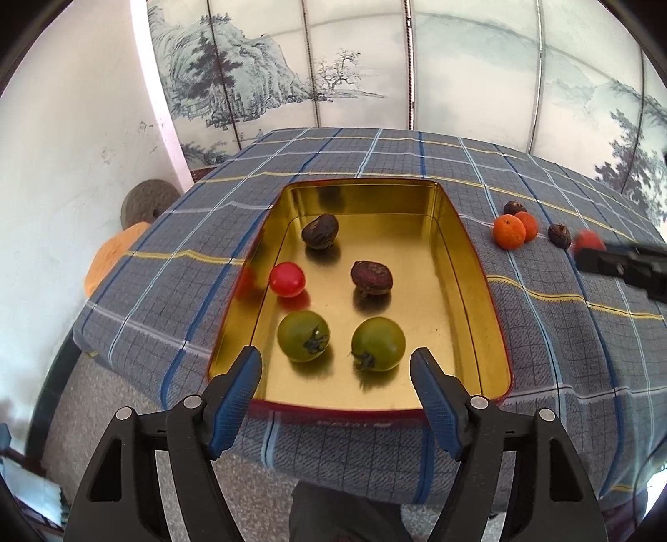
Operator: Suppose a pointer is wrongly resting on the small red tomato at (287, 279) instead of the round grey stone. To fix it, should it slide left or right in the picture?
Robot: left
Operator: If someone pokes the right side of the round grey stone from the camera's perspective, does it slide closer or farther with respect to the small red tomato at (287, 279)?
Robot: farther
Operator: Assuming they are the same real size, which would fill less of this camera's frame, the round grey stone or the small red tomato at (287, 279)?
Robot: the round grey stone
